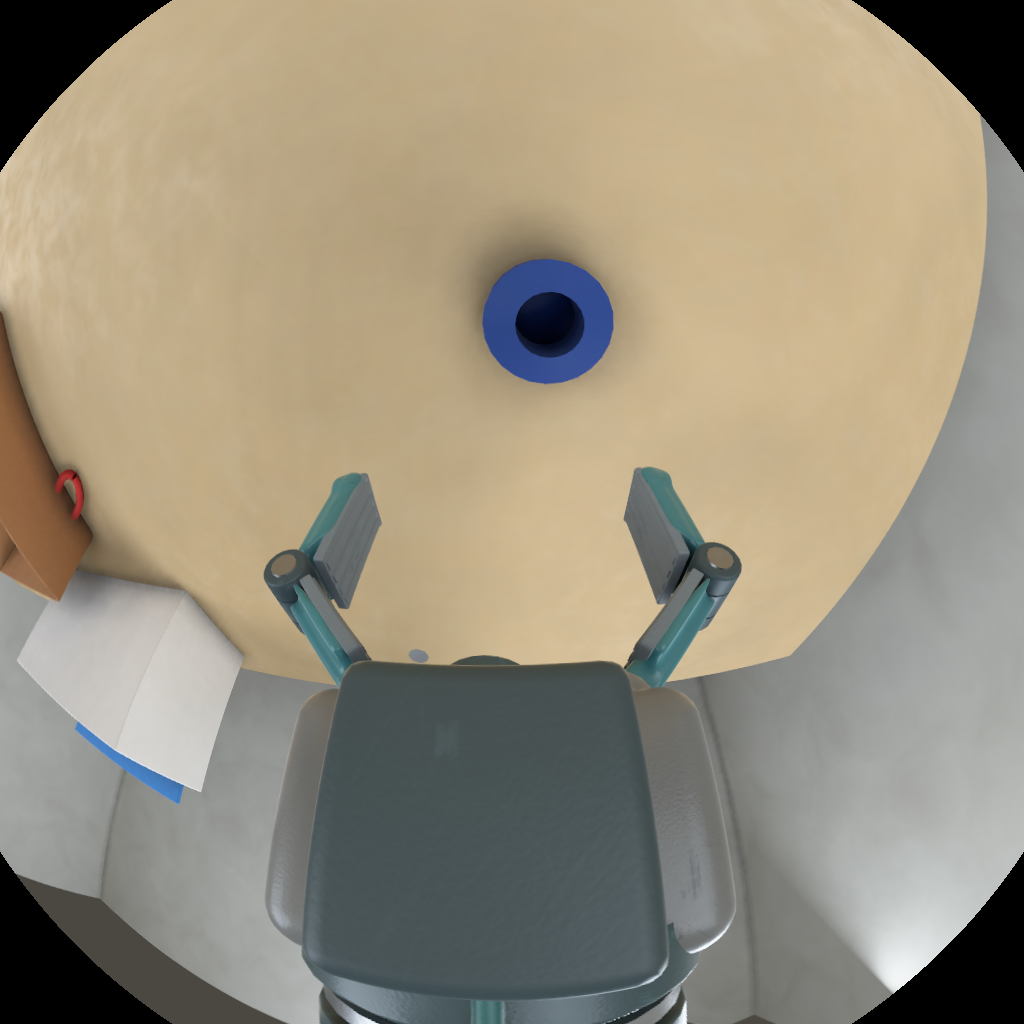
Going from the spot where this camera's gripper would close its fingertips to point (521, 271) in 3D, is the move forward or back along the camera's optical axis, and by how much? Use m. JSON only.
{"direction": "forward", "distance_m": 0.021}

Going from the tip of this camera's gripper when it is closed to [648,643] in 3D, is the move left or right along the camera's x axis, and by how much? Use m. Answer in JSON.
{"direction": "right", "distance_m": 0.034}

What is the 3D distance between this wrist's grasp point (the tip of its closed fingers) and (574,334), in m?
0.115

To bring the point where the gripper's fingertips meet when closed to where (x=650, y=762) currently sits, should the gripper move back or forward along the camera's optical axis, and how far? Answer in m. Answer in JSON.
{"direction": "back", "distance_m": 0.093}

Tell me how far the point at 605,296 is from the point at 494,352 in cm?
6.7

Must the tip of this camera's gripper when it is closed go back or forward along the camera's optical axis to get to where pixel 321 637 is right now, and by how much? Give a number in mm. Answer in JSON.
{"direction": "back", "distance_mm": 56}

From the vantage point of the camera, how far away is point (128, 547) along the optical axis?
1.076ft

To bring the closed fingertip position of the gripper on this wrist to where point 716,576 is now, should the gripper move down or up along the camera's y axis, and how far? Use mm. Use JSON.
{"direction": "down", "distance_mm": 24}

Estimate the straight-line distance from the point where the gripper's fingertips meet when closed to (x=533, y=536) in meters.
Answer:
0.181

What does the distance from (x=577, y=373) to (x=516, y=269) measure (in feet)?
0.218

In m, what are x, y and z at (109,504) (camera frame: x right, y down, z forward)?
(-0.528, -0.010, 0.278)

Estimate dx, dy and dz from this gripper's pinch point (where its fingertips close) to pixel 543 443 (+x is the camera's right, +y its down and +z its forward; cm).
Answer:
(2.6, -4.2, 12.1)

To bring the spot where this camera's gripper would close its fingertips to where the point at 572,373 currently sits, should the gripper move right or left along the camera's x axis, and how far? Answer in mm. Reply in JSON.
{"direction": "right", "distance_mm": 37}

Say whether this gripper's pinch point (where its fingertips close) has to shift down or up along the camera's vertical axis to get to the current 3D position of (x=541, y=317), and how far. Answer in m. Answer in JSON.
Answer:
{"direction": "up", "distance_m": 0.107}

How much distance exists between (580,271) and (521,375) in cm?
6.6

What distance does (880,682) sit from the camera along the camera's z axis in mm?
733

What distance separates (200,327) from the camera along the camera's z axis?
0.590 ft

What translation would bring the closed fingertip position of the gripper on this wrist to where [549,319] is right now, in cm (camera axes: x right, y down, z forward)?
(2.6, -10.7, 6.1)

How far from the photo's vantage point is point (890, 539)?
78.2cm

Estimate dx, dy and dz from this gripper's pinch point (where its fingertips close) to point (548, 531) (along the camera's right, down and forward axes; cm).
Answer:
(3.5, 2.3, 17.4)
